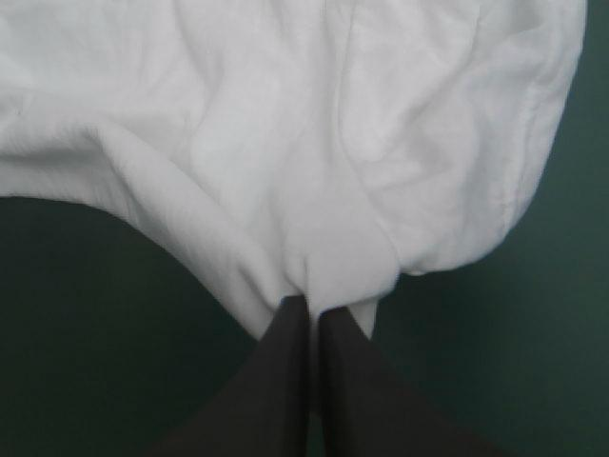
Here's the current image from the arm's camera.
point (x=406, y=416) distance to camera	2.7 inches.
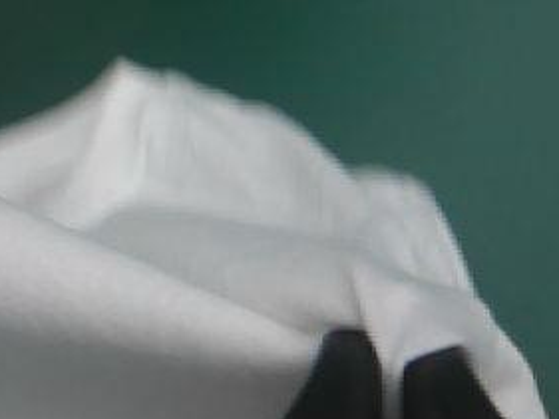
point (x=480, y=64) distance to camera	14.5 inches.
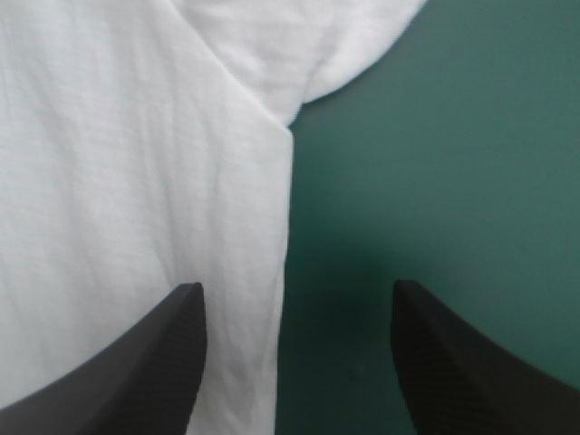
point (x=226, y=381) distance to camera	5.5 inches.
